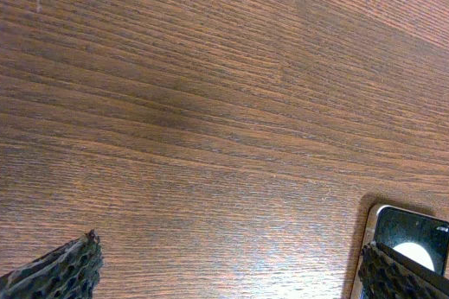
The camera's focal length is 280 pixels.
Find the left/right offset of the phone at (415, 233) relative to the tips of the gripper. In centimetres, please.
right by 11.7 cm
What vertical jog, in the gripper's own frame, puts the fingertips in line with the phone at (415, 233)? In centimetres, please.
down by 5.3 cm
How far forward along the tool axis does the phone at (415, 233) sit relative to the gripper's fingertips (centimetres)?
7.1 cm
